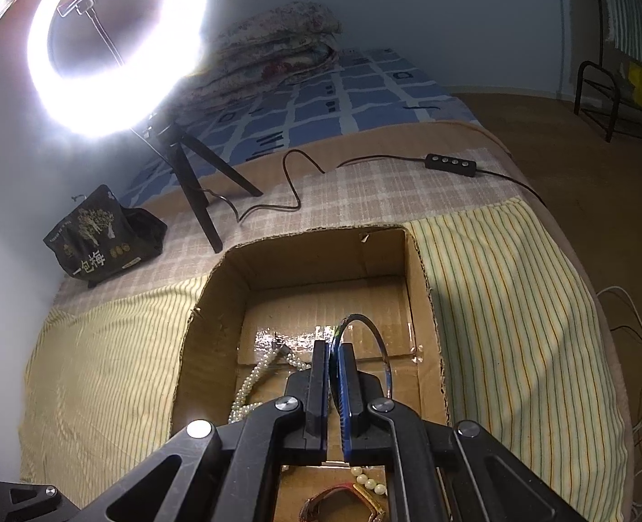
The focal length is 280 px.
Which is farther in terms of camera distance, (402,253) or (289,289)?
(289,289)

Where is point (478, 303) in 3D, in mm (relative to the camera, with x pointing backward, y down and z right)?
(-209, 34, 134)

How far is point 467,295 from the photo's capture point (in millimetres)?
217

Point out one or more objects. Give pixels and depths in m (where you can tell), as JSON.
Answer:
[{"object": "wooden floor", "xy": [599, 195]}, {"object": "thin blue-tinted bangle", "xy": [371, 328]}, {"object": "box", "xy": [326, 250], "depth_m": 0.237}]

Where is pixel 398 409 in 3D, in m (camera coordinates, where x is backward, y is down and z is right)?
(-0.075, 0.045, 0.024)

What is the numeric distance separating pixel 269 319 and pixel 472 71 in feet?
5.66

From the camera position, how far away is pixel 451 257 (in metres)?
0.24

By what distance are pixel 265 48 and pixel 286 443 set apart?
42.87 inches

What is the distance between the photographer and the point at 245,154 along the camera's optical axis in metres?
0.57

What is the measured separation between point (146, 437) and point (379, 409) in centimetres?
28.3

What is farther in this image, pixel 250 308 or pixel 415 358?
pixel 250 308

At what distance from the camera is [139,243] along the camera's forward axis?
373 millimetres

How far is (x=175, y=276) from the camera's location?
13.76 inches

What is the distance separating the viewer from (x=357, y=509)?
13.5cm

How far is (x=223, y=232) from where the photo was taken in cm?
38.2

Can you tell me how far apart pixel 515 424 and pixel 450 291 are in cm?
12.8

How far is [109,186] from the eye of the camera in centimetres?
69.6

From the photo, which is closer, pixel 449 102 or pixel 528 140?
pixel 449 102
